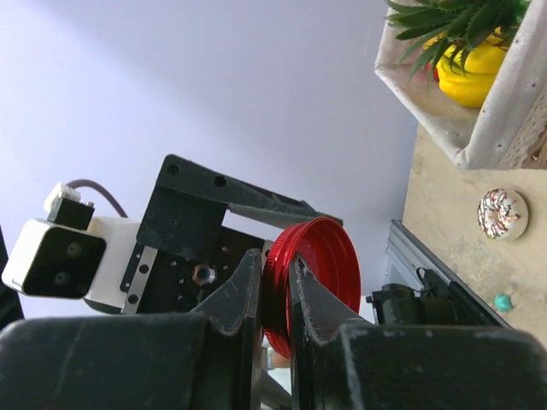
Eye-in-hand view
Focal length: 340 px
Which of these two is further from the camera: the spot at pixel (x=310, y=126), the spot at pixel (x=264, y=248)?
spot at pixel (x=310, y=126)
Relative to the spot at pixel (x=480, y=14), how far back does the spot at pixel (x=8, y=195) sit? Use meters. Number only.
0.499
What's the distance from my viewpoint to the spot at pixel (x=428, y=241)? Use meters. Number only.
0.664
What is the depth value of the spot at pixel (x=305, y=43)? Use meters. Number only.
0.666
